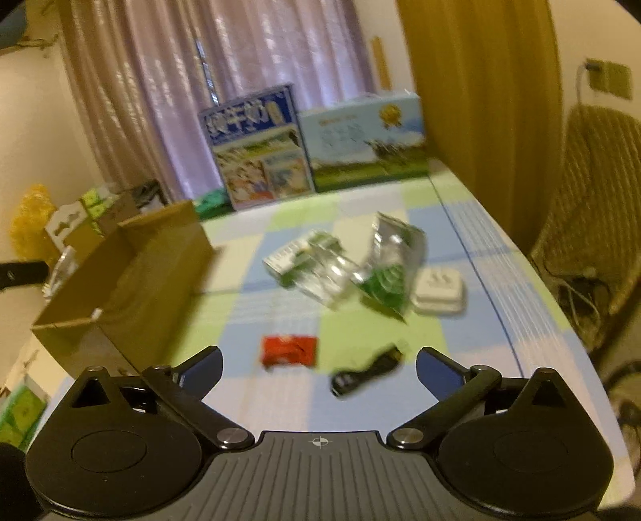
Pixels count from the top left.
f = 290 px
| pixel (515,152)-pixel (96,205) closer to camera | Pixel (515,152). |
| larger camera distance pixel (116,344) or pixel (368,146) | Pixel (368,146). |
| est. distance pixel (331,153) to pixel (116,344) | 576 millimeters. |
